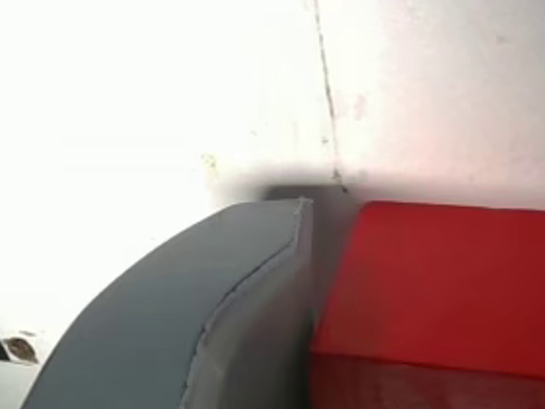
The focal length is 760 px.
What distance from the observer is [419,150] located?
0.426 ft

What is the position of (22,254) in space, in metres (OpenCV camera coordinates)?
(-0.056, 0.011, 0.173)

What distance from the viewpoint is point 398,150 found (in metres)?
0.131

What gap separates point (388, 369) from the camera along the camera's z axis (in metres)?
0.106

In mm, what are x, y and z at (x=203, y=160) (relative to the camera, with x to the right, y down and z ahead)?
(-13, -8, 144)

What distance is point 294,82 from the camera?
0.426 feet

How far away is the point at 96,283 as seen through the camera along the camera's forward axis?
171 mm

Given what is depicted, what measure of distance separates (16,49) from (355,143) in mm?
64

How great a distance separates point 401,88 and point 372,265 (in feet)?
0.095

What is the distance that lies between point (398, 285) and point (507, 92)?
0.114 ft

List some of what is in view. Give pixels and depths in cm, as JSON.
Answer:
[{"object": "cube", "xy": [456, 355], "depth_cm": 10.4}]

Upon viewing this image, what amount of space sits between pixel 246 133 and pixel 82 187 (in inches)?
1.56

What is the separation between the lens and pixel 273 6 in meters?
0.124

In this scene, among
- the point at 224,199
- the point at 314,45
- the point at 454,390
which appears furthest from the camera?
the point at 224,199

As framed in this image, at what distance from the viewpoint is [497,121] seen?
0.123 metres

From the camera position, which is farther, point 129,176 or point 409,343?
point 129,176

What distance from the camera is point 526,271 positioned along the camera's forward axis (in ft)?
0.379

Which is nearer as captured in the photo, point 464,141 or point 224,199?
point 464,141
